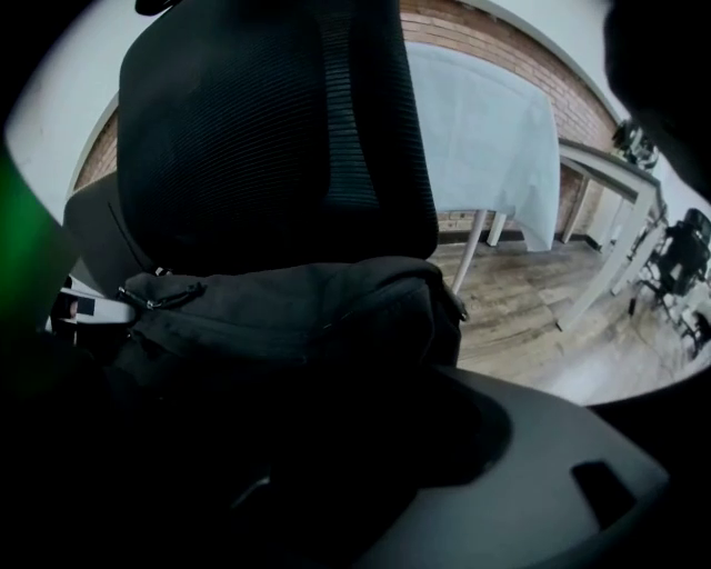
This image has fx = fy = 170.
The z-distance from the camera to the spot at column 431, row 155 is 225 mm.
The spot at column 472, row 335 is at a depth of 578 mm.
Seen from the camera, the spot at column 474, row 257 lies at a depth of 895 mm.
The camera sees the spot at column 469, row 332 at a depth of 585 mm.
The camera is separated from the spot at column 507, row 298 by 680 mm.
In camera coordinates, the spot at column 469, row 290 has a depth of 730 mm.
